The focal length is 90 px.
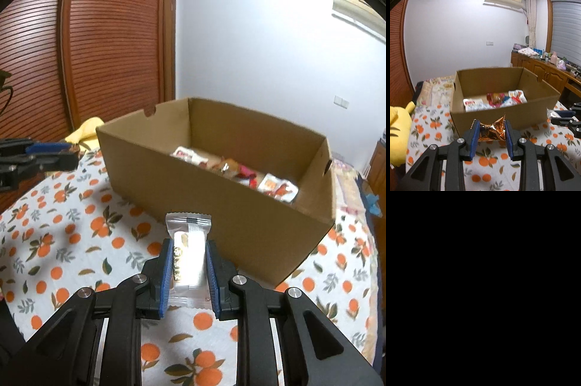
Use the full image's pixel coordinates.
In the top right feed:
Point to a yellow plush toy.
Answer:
(395, 131)

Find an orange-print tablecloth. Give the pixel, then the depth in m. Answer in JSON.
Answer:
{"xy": [487, 162], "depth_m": 0.186}

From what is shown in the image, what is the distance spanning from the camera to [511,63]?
2227 mm

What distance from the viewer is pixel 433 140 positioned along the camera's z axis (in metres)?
0.227

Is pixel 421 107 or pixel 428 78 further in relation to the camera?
pixel 428 78

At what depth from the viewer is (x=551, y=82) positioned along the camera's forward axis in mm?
1209

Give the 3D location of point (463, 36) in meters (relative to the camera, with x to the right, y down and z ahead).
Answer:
(-0.468, -1.185, 1.603)

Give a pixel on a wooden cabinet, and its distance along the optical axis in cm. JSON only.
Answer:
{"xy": [545, 69], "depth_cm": 127.5}

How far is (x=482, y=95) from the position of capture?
420 mm

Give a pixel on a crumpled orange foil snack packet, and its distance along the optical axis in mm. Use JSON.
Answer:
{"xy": [491, 130], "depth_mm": 112}

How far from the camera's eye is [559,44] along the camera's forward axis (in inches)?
46.35

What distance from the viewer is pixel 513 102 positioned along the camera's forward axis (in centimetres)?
33.9

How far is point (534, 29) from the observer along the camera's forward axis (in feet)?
4.904

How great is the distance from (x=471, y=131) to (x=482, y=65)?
2.138 metres

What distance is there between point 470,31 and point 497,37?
626 mm

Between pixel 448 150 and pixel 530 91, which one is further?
pixel 530 91

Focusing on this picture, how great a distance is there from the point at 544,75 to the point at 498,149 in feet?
5.080

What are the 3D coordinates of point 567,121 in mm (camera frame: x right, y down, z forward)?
(175, 55, 137)

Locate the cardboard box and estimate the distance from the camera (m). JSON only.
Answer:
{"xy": [519, 115], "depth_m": 0.208}

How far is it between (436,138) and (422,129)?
7.7 centimetres

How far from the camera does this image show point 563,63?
1.037 metres

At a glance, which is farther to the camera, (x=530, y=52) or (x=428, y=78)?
(x=428, y=78)
